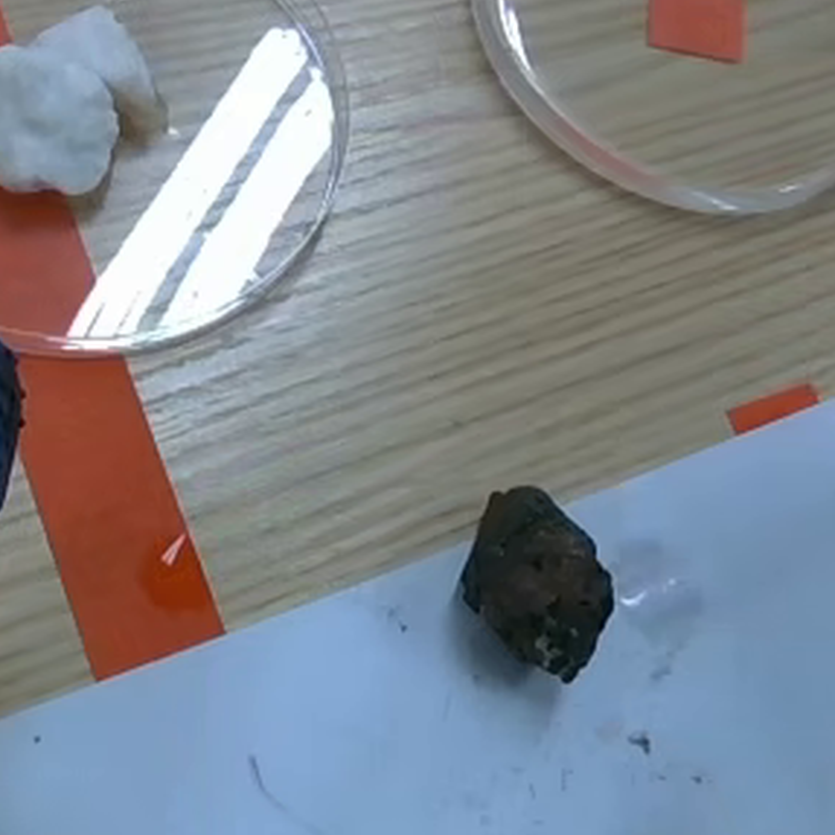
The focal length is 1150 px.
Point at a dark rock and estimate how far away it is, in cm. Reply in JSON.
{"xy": [536, 583], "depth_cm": 16.6}
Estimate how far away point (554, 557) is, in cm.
16.6
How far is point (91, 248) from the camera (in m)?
0.190
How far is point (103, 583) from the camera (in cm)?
17.1
